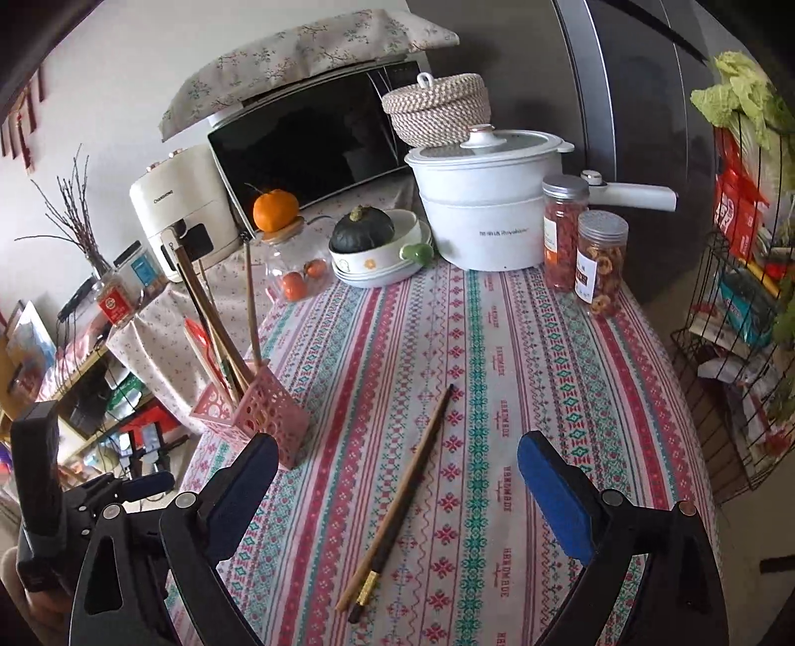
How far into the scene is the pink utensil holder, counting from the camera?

About 26.9 cm.

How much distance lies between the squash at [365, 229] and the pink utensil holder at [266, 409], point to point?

I'd say 29.2 cm.

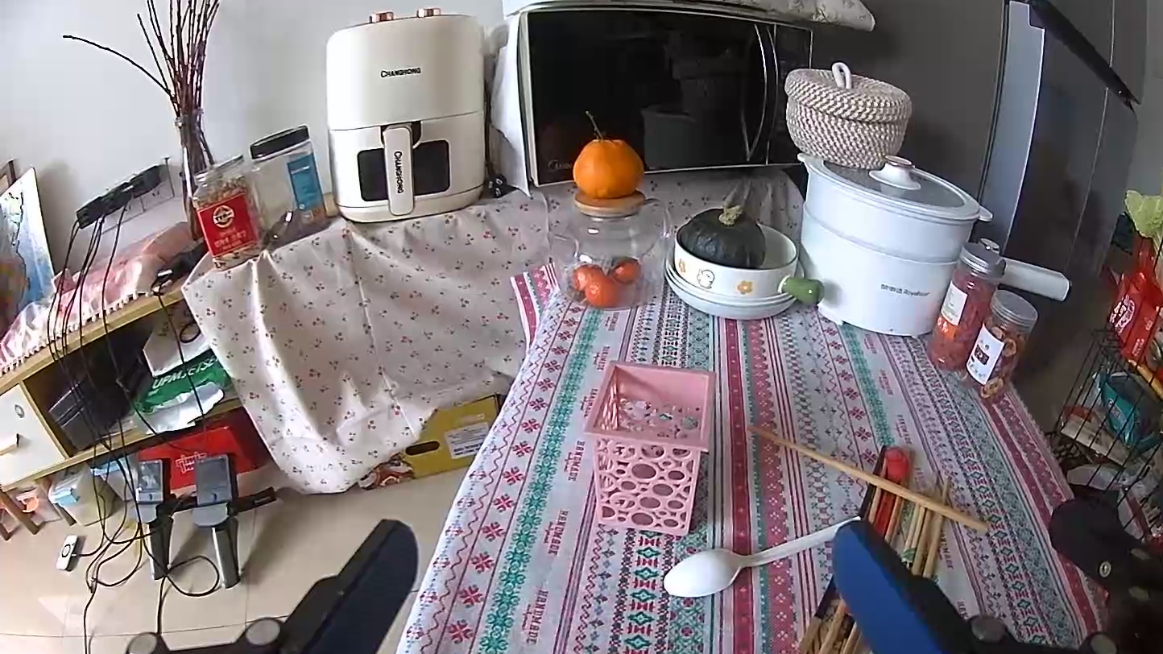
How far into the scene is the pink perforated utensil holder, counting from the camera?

About 37.0 cm.

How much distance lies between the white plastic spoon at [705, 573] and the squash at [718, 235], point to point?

I'd say 37.4 cm.

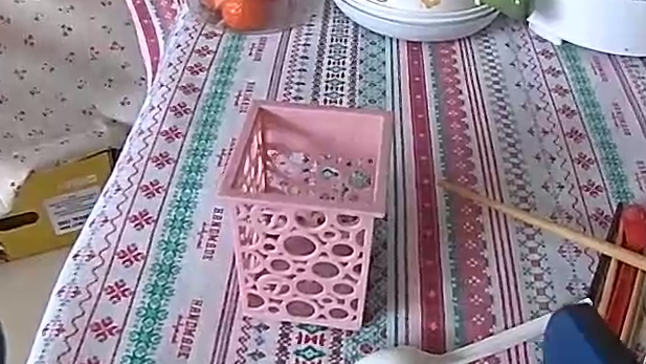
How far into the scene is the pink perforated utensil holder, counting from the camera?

About 31.2 cm.

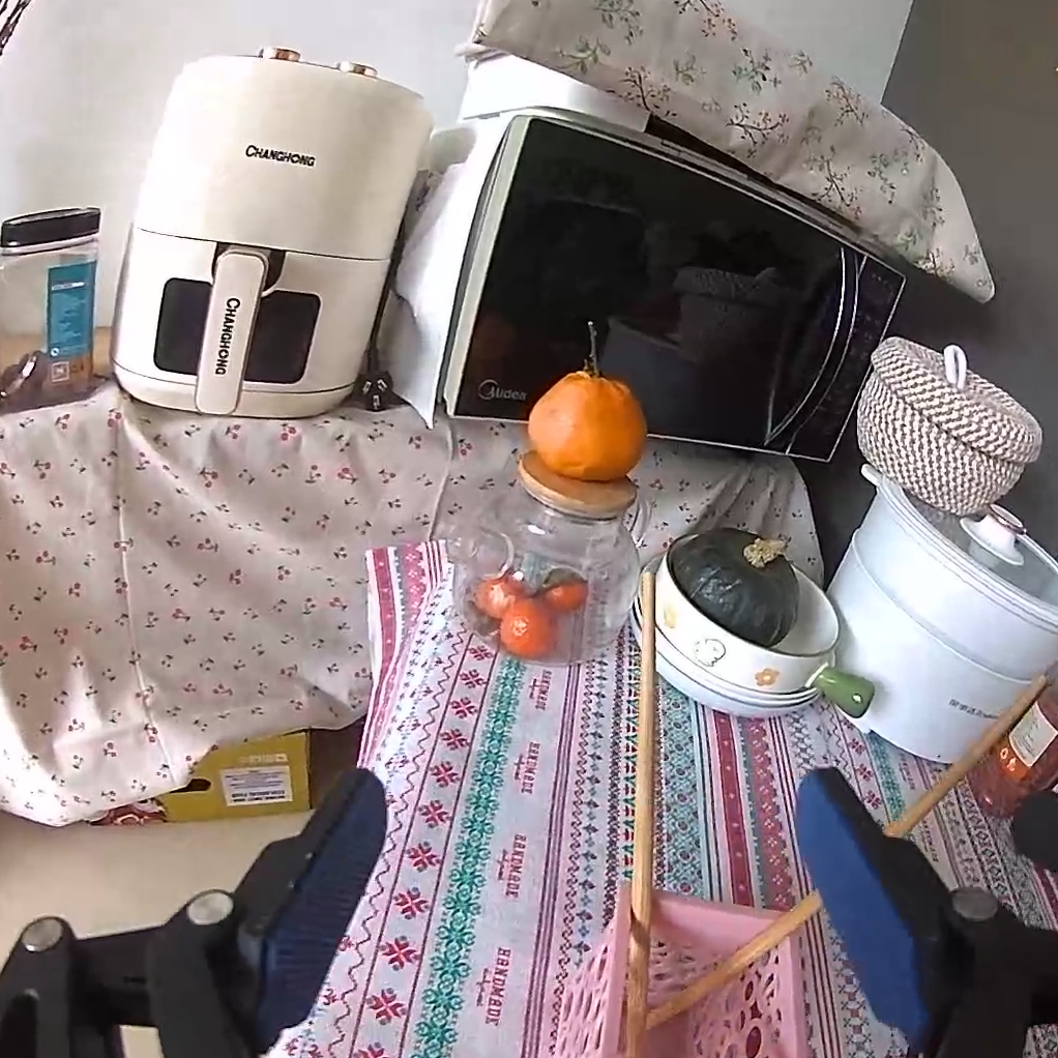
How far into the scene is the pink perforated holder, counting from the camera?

About 20.7 cm.

